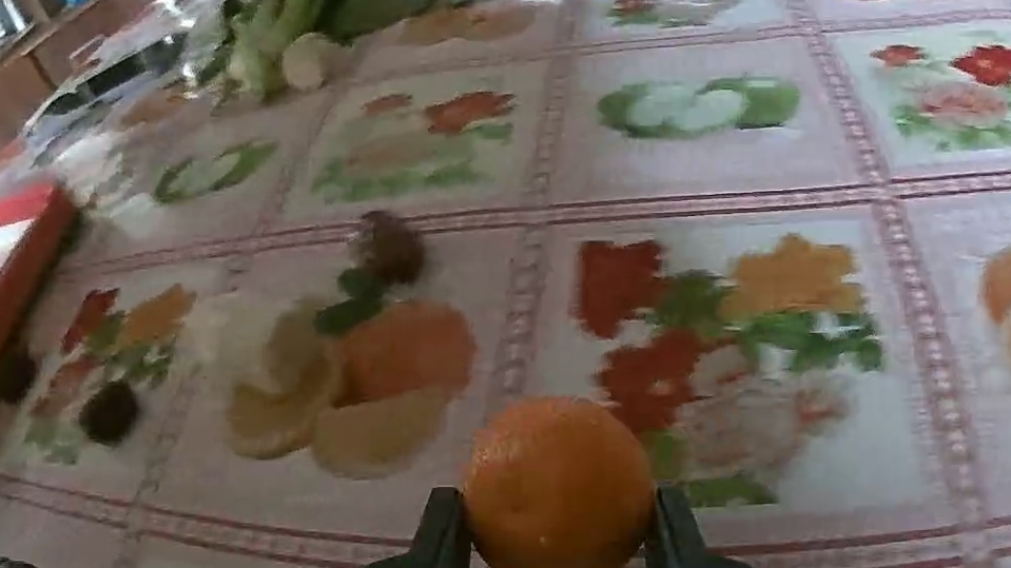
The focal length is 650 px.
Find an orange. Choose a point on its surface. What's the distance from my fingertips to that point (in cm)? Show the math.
Where the fingertips would meet: at (554, 518), depth ≈ 12.9 cm
Orange: at (557, 490), depth ≈ 10.3 cm
Ahead = object depth − fingertip depth = 10.3 − 12.9 = -2.6 cm
Right of the fingertips ≈ 0.0 cm
Down from the fingertips ≈ -1.2 cm
Straight-line distance = √(ahead² + right² + down²) = √((-2.6)² + 0.0² + (-1.2)²) = 2.9 cm
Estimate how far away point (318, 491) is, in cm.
17.4
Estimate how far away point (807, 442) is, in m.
0.154
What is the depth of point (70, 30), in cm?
108.3
